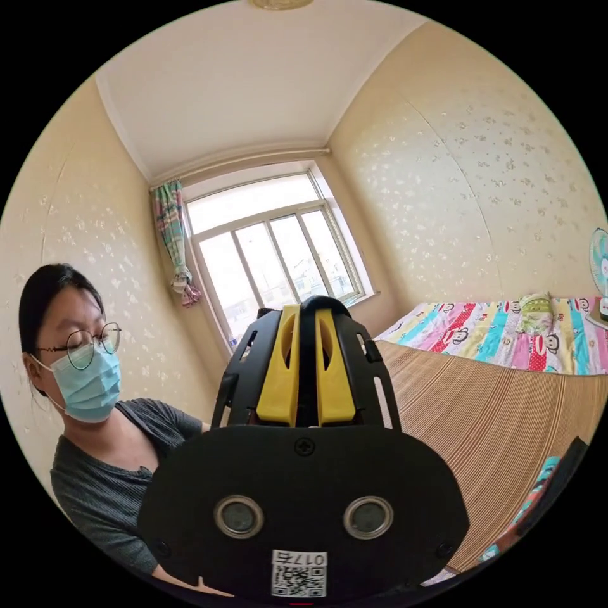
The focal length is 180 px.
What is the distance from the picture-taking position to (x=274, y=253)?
6.745 ft

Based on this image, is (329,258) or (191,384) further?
(329,258)

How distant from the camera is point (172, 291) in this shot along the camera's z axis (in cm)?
148.7

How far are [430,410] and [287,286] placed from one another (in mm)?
1822

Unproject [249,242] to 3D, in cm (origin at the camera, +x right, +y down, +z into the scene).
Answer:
(-66.8, -82.0, 198.0)

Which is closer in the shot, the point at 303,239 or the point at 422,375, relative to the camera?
the point at 422,375

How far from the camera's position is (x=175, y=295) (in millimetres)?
1509

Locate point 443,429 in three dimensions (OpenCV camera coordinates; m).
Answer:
(0.548, 0.471, 0.476)

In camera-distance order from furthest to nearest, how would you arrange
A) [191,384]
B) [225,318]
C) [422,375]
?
[225,318] > [191,384] > [422,375]

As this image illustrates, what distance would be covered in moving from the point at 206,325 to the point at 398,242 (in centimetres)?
233.0

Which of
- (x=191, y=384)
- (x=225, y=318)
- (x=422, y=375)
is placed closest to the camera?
(x=422, y=375)

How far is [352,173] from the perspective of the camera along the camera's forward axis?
190.0 cm

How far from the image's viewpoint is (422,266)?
64.76 inches

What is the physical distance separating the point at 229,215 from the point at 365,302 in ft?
6.648

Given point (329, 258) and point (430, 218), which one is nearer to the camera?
point (430, 218)

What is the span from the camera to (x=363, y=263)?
2.123 meters

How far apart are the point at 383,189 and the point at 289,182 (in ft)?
4.283

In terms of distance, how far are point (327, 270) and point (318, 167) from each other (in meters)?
1.480

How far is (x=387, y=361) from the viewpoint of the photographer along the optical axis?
1166 mm

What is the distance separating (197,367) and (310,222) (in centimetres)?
219.4

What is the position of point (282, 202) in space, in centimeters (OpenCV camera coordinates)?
(-30.2, -143.6, 210.9)

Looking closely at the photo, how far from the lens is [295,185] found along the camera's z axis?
85.18 inches

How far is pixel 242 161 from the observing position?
5.417 ft
